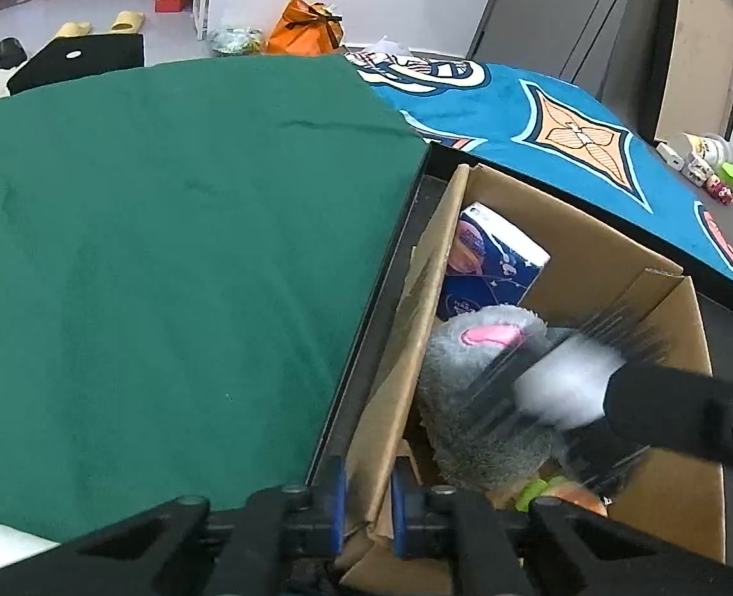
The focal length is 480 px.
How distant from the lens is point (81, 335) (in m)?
0.251

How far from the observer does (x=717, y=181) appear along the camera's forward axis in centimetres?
65.7

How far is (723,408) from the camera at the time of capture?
0.243 feet

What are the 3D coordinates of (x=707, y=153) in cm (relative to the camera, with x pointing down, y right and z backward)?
(-28.5, 61.6, -68.4)

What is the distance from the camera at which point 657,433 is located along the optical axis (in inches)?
3.39

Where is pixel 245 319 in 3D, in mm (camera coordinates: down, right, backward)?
(12, -72, -281)

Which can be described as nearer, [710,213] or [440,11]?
[710,213]

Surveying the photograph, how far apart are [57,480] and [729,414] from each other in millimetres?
272

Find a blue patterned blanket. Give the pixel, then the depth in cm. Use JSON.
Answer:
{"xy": [555, 119], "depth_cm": 55.1}

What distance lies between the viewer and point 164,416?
0.760ft

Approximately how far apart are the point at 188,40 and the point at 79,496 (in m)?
1.675

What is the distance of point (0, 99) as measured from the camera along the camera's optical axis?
381mm

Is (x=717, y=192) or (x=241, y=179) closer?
(x=241, y=179)

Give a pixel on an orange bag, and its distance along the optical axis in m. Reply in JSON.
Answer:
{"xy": [311, 26], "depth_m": 1.178}

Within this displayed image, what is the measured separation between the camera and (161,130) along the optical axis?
1.260 ft

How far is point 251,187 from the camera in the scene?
35.6 centimetres

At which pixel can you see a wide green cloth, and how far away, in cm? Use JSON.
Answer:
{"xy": [118, 260], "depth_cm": 29.0}

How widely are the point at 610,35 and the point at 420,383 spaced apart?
0.807m

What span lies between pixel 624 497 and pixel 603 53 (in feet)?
2.614

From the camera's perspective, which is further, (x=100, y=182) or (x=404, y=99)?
(x=404, y=99)
